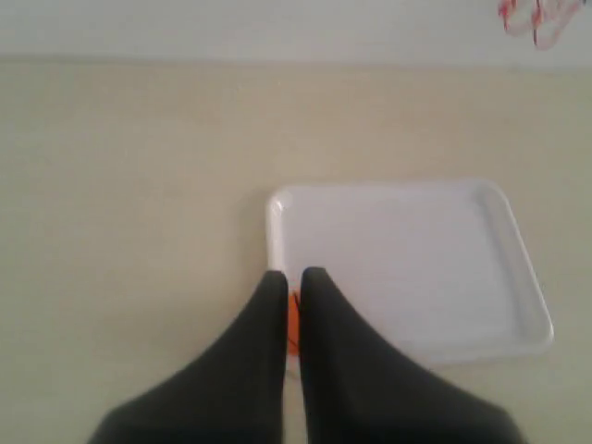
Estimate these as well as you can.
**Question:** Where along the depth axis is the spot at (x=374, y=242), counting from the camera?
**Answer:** ~481 mm.

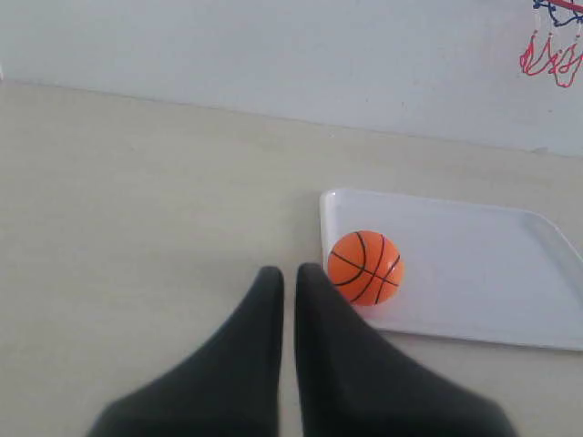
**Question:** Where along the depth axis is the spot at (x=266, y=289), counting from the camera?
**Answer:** ~100 mm.

